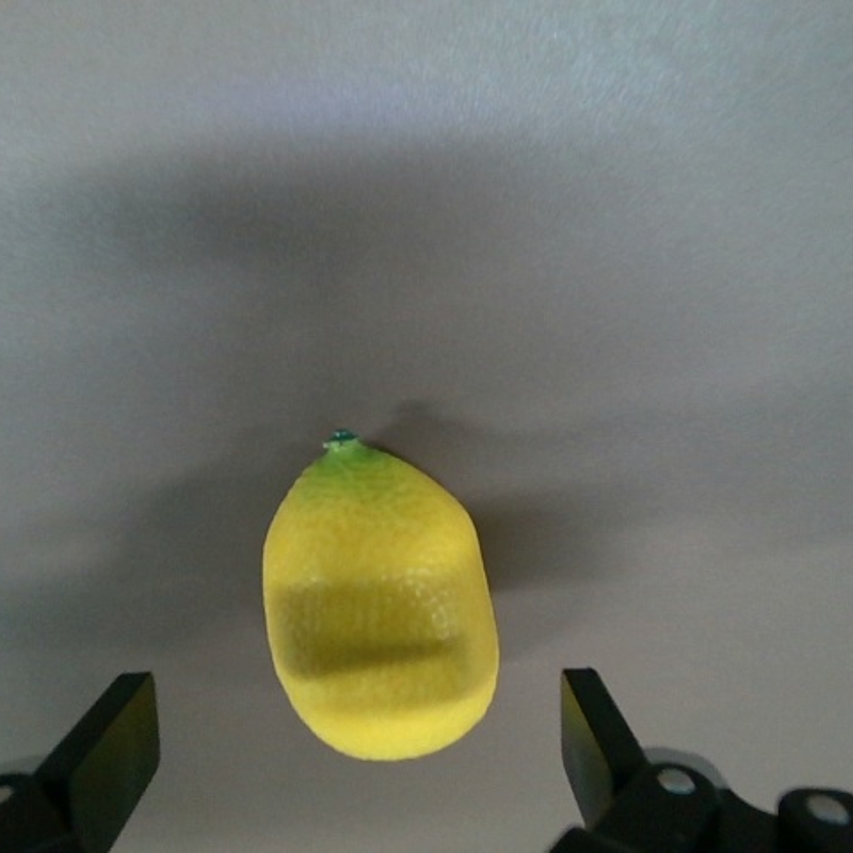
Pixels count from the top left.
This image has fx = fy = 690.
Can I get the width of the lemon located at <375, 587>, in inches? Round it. 2 inches
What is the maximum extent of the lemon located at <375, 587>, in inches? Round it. 4 inches
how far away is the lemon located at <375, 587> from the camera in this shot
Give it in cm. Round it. 17 centimeters
